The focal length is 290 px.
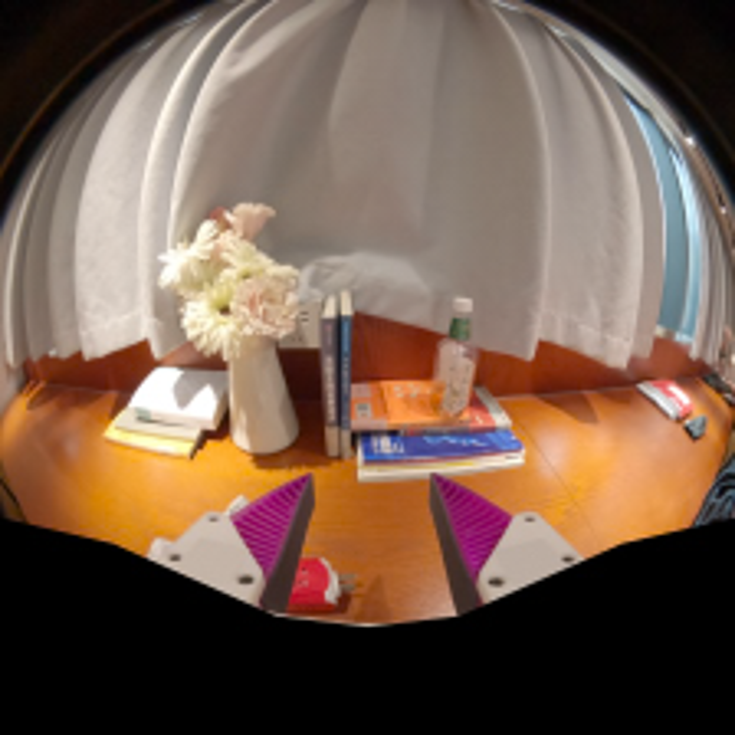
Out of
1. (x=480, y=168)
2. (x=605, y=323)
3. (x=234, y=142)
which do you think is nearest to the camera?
(x=234, y=142)

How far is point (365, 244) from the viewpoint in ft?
1.647

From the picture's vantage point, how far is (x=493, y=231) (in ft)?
1.339

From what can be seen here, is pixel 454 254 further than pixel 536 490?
Yes

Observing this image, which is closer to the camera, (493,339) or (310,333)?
(493,339)

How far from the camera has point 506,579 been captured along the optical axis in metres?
0.059

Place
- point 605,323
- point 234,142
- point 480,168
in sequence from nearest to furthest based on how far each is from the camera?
point 234,142 → point 480,168 → point 605,323

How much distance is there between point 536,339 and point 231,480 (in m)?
0.551

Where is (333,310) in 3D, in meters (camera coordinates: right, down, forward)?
(-0.049, -0.079, 0.394)

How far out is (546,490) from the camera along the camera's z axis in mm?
369

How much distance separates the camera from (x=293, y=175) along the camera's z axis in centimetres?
41.3

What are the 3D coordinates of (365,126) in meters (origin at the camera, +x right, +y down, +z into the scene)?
(-0.004, -0.421, 0.368)

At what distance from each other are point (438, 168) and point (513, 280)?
0.822 ft

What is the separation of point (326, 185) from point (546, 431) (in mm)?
647

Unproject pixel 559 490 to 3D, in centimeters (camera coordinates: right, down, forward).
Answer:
(31.9, 20.7, 36.4)

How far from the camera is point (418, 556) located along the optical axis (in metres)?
0.295

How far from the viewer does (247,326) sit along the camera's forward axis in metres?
0.311

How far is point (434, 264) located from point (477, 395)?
28.3 cm

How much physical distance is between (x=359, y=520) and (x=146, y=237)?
1.724 ft

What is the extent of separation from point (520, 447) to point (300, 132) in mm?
684

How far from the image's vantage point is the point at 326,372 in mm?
395

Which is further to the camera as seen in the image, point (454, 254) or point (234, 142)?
point (454, 254)

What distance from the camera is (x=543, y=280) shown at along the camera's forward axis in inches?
14.99
